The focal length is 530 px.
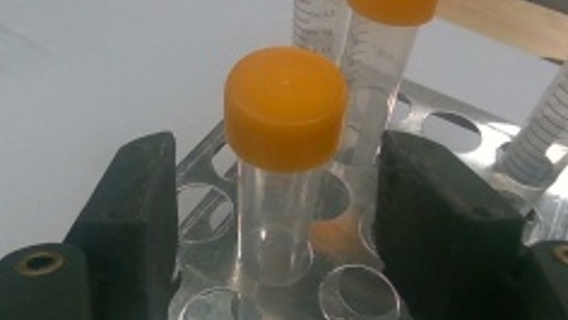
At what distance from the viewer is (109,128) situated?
255 millimetres

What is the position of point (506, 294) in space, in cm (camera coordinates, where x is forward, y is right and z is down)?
(7.8, 3.2, 2.0)

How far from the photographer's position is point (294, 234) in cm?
11.1

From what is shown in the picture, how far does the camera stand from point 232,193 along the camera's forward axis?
144 millimetres

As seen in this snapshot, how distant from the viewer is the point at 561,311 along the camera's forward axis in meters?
0.063

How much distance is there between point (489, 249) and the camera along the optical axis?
0.250 ft

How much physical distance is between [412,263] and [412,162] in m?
0.017

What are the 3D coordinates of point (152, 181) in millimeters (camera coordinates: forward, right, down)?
(85, -22, 4)

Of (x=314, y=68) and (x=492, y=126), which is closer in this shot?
(x=314, y=68)

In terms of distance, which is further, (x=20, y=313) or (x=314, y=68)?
(x=314, y=68)

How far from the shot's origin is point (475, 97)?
0.300 meters

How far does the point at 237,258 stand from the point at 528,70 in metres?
0.257

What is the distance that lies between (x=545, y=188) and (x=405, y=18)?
0.237 feet

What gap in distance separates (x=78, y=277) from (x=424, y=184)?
55 mm

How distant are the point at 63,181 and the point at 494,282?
0.201 meters

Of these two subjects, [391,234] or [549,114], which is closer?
[391,234]

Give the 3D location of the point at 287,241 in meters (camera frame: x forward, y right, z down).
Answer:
(0.112, 0.001, 0.018)

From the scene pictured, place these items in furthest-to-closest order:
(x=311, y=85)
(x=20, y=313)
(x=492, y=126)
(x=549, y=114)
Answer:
(x=492, y=126) > (x=549, y=114) > (x=311, y=85) > (x=20, y=313)

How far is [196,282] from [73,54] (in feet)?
0.697

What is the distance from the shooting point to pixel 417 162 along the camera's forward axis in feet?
0.302

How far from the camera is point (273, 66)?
0.296 feet

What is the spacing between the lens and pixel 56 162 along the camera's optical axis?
23.7 centimetres

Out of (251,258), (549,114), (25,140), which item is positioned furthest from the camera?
(25,140)
